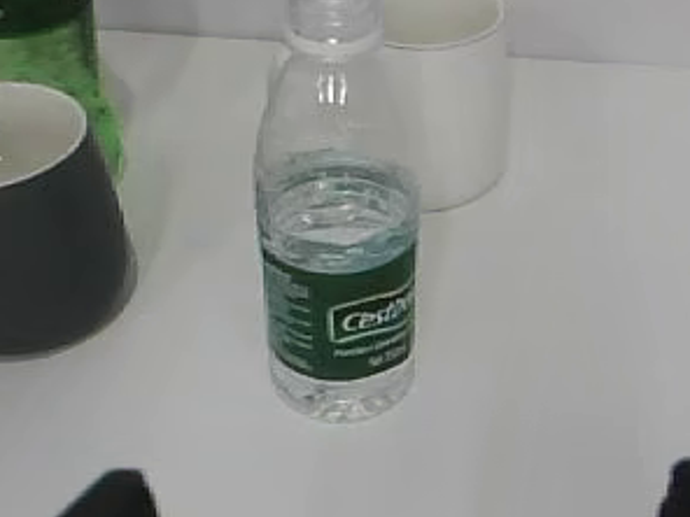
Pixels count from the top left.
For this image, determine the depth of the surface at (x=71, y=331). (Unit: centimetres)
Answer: Roughly 46.5 centimetres.
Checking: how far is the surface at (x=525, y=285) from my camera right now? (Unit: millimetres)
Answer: Roughly 494 millimetres.
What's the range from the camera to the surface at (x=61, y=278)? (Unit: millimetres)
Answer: Roughly 448 millimetres.
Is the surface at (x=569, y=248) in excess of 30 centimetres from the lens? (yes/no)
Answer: Yes.
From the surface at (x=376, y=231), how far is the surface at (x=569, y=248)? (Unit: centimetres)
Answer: Roughly 15.9 centimetres.
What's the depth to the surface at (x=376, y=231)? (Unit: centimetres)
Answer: Roughly 38.2 centimetres.
